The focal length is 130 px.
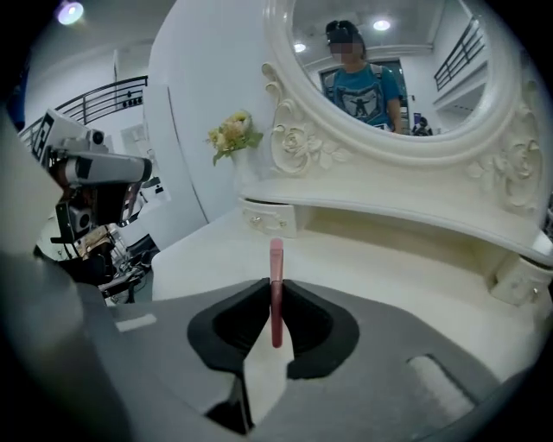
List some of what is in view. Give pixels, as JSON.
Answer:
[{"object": "slim pink stick", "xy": [276, 289]}]

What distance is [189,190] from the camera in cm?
117.6

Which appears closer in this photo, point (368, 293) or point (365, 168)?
point (368, 293)

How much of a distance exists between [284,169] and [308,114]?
0.157 metres

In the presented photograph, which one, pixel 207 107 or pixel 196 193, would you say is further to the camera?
pixel 196 193

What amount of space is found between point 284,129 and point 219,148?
204mm

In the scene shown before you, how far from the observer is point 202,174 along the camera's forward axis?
91.0cm

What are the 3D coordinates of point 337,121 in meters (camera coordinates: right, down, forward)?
(0.119, -0.188, 0.207)

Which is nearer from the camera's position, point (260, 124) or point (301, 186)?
point (301, 186)

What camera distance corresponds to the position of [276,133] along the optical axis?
12.31 inches

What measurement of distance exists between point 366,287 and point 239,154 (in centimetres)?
43.9

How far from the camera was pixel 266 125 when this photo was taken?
366mm

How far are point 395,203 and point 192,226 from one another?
5.154 feet

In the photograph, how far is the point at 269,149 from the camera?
15.69 inches

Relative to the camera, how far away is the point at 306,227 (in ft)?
0.972

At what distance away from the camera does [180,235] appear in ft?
3.903

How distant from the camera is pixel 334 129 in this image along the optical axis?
22.0cm

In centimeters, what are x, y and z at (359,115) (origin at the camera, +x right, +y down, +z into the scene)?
(16.5, -20.6, 19.6)
